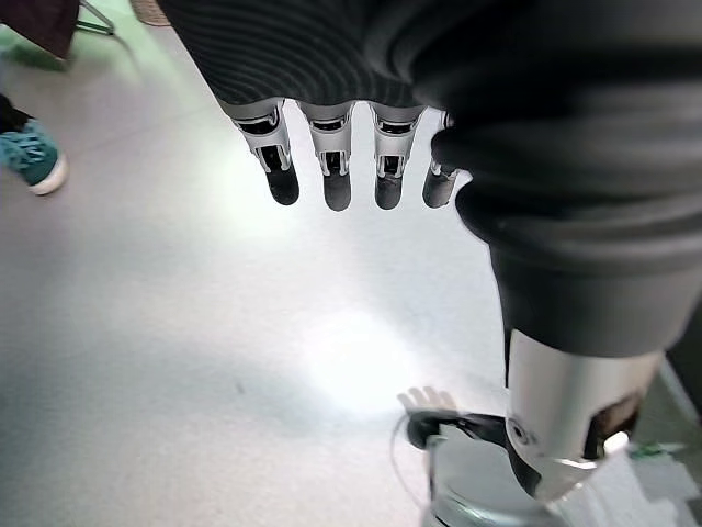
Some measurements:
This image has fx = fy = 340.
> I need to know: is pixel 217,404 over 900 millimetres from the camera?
Nope
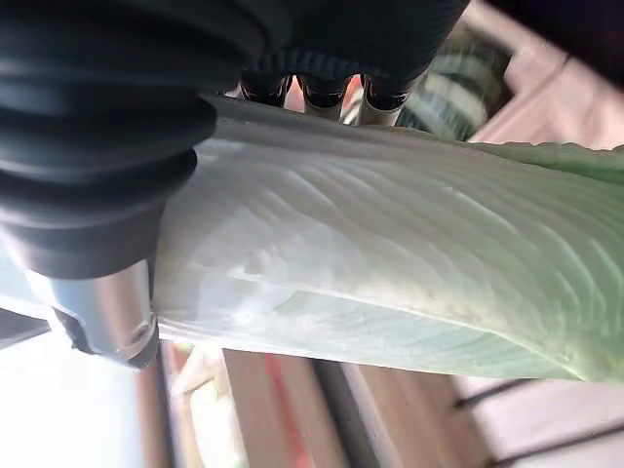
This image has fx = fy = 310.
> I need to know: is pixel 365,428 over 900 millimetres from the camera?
Nope
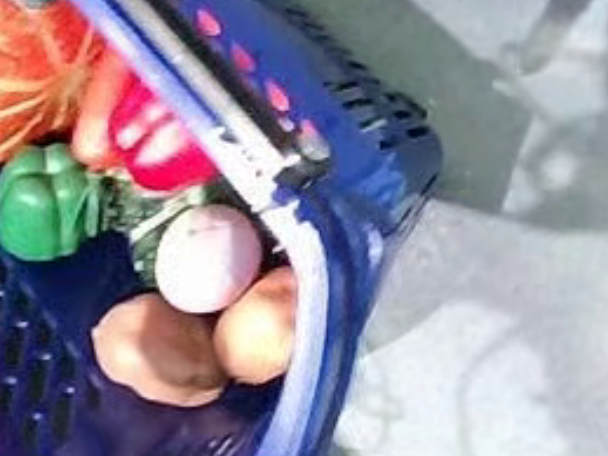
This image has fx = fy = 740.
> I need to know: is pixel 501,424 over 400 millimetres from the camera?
Yep
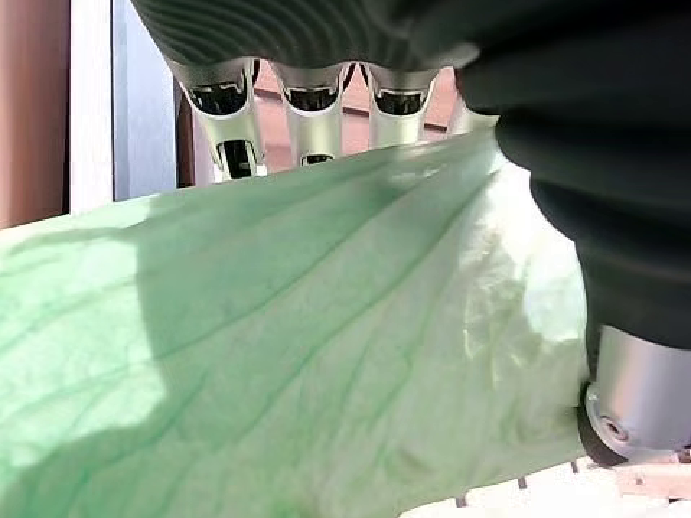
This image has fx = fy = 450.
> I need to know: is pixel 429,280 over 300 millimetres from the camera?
Nope
